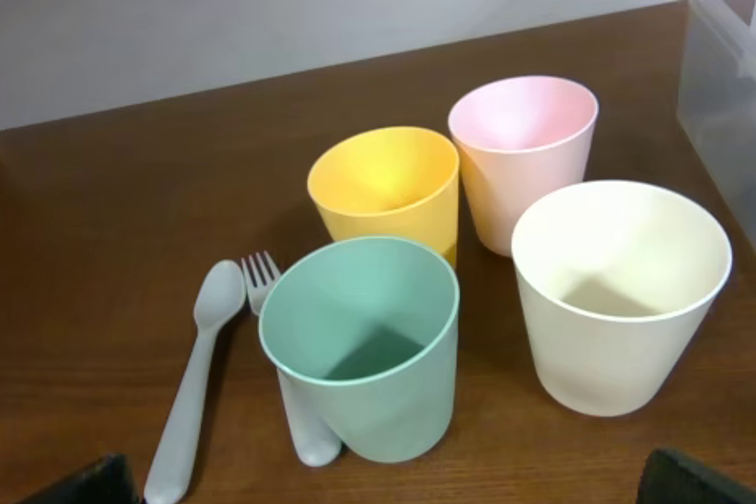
If the green cup at [358, 315] were exchanged with the pink cup at [520, 122], would the green cup at [358, 315] have to travel rightward in the camera's view? -> Yes.
After the yellow cup at [384, 175] and the pink cup at [520, 122] trade places, the pink cup at [520, 122] ends up on which side of where it started in the image, right or left? -> Left.
